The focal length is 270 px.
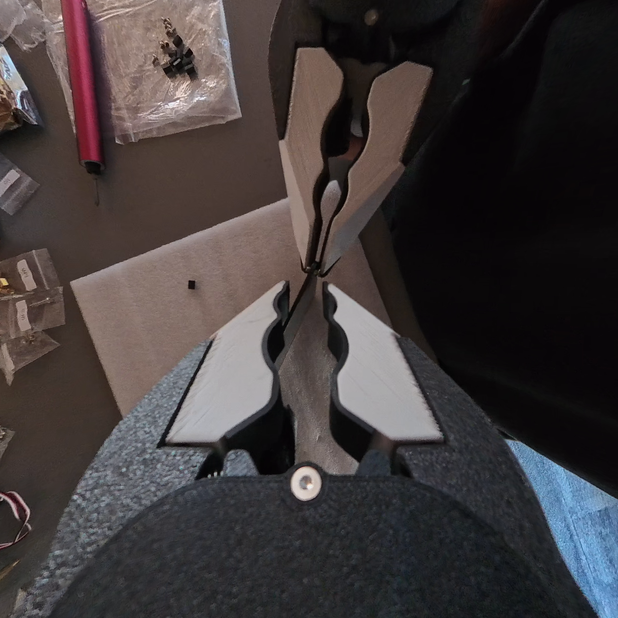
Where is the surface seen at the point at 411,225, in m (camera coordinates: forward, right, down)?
(0.249, 0.095, -0.077)

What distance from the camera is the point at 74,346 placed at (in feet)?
0.88

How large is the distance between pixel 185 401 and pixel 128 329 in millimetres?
242

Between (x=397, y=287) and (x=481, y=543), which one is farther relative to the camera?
(x=397, y=287)

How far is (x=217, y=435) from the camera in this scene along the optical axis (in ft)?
0.21

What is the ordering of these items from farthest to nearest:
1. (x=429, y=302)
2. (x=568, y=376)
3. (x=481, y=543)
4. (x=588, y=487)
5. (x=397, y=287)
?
1. (x=588, y=487)
2. (x=397, y=287)
3. (x=429, y=302)
4. (x=568, y=376)
5. (x=481, y=543)

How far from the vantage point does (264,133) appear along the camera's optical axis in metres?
0.27

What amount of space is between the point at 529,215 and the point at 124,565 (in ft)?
0.71

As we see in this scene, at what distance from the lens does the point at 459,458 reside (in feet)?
0.20

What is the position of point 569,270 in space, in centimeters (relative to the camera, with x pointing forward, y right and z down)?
(13.7, 13.5, -2.0)

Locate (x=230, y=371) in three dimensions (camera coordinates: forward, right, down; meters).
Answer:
(0.081, -0.024, 0.019)

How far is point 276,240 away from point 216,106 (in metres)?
0.14

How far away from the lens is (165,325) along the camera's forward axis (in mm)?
265

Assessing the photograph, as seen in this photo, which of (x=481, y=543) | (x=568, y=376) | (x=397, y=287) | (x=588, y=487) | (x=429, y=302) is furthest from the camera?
(x=588, y=487)

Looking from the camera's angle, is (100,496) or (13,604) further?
(13,604)

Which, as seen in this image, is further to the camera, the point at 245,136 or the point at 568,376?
the point at 245,136

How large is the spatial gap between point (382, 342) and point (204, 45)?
341 mm

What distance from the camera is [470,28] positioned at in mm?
114

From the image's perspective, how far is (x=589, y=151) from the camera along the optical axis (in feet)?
0.41

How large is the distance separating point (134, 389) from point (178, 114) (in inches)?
10.73

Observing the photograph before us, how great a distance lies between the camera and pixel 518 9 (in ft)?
0.49

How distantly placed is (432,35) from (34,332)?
1.248 feet

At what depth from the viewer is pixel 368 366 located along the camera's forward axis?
0.272 feet
